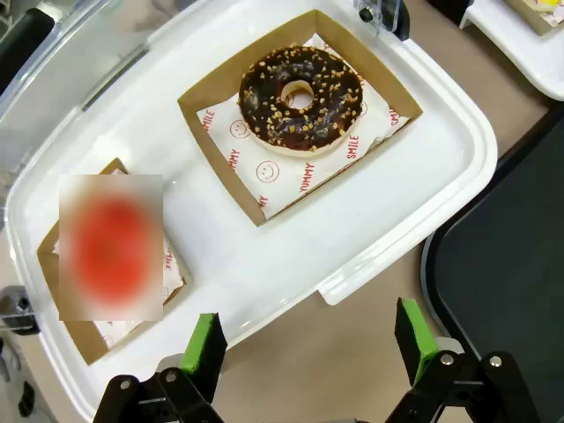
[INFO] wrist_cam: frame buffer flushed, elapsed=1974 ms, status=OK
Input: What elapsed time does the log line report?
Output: 1974 ms
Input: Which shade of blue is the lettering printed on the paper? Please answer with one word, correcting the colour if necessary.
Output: Red
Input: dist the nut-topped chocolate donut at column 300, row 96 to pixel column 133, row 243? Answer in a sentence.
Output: The estimated distance from pixel column 133, row 243 to the nut-topped chocolate donut at column 300, row 96 is 6.9 in.
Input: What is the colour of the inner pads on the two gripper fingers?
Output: The inner pads are bright green.
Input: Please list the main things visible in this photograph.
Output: Chocolate donut, cardboard boxes, printed paper, white tray, gripper fingers
